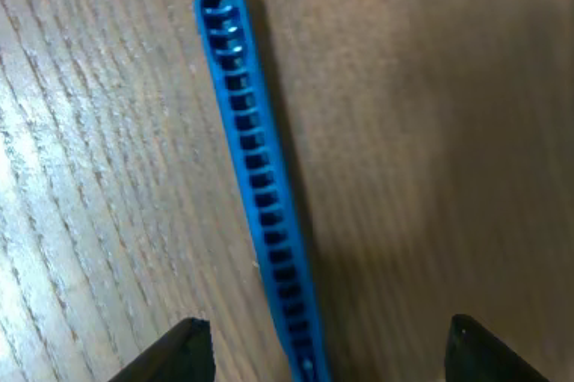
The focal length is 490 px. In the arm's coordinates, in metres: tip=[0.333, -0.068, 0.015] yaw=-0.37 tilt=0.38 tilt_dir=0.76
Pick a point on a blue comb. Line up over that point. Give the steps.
Blue comb: at (224, 24)
Spot straight below the gripper: (296, 298)
Gap right in the picture ≈ -0.016 m
Gap up in the picture ≈ 0.064 m
Picture right, in the arm's axes = (cos(yaw), sin(yaw)) = (cos(-0.37), sin(-0.37)) = (0.932, -0.362)
Picture up, in the arm's axes = (-sin(yaw), cos(yaw)) = (0.362, 0.932)
Move = gap right × picture right + gap up × picture up = -0.016 × (0.932, -0.362) + 0.064 × (0.362, 0.932) = (0.008, 0.065) m
Goal = tip + move = (0.333, -0.068) + (0.008, 0.065) = (0.341, -0.003) m
Length of the move = √(0.008² + 0.065²) = 0.065 m
Lined up already (within 0.02 m)? 0.065 ≥ 0.02, so no
